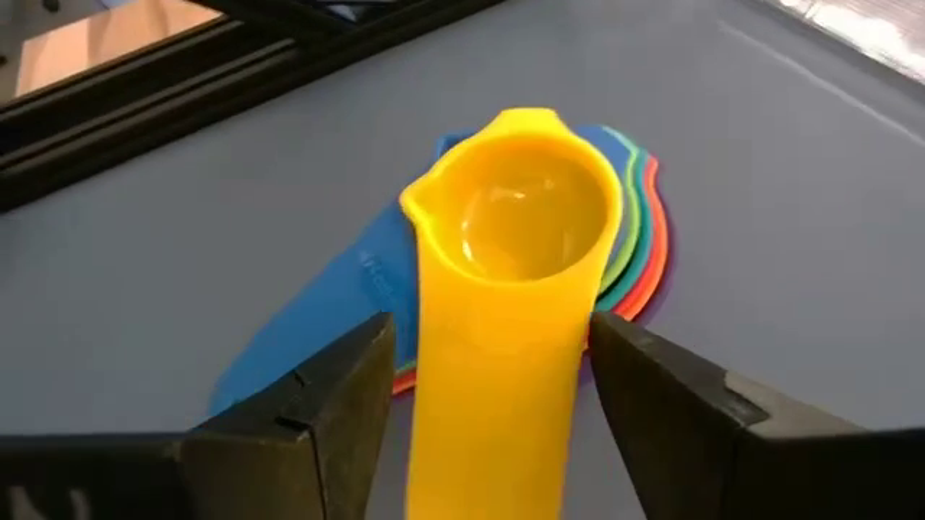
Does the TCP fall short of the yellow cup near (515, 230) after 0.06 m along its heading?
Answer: No
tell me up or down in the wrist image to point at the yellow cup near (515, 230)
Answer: Up
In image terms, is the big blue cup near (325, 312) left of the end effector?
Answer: Yes
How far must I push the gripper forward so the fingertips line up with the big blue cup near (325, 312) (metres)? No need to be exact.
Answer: Roughly 0.03 m
